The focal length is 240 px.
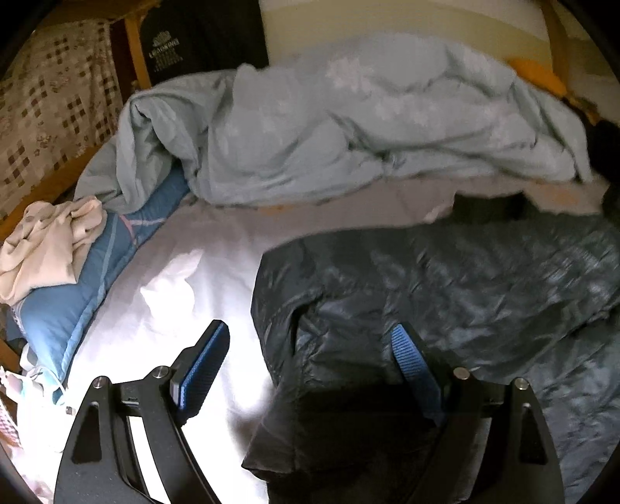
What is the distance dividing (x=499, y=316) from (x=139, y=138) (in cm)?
57.2

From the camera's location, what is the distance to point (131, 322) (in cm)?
24.2

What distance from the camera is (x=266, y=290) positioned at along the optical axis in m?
0.162

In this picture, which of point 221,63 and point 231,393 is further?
point 221,63

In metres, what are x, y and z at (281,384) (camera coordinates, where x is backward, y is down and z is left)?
(-0.112, 0.066, 0.014)

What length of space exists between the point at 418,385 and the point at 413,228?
0.579 ft

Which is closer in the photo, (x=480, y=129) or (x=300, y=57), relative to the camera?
(x=480, y=129)

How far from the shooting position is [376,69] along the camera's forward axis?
0.368 m

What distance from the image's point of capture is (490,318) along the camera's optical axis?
0.423ft

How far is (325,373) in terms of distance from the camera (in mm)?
106

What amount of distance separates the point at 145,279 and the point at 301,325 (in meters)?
0.308

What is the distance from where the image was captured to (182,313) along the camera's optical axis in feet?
0.799

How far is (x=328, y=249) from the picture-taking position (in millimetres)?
181

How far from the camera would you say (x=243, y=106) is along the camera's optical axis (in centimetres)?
44.2

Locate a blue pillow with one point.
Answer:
(96, 279)

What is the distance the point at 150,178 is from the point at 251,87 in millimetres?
314

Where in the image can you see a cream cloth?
(50, 248)

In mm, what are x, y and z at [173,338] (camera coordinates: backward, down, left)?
(-219, 87, 147)
